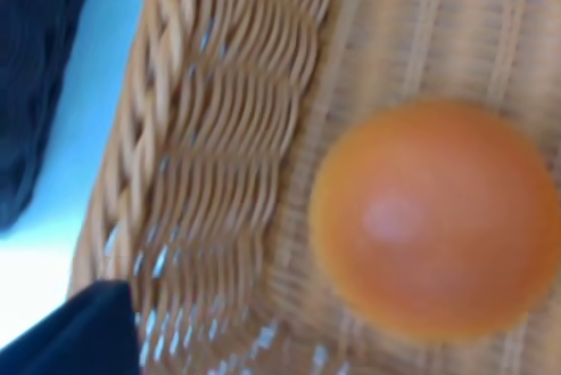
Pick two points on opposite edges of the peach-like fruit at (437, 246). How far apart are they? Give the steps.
Physical size ~ 6.5 cm
Edge pixels: (431, 100), (442, 340)
Size in pixels = sqrt((442 - 431)**2 + (340 - 100)**2) = 240 px
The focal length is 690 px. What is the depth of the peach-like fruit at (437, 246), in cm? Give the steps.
Depth = focal length * physical size / size in pixels = 690 * 6.5 / 240 = 18.7 cm
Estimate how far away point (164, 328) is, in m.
0.187
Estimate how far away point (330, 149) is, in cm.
23.3
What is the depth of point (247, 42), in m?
0.198
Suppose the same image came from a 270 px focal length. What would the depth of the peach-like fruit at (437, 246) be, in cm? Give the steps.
Depth = focal length * physical size / size in pixels = 270 * 6.5 / 240 = 7.3 cm
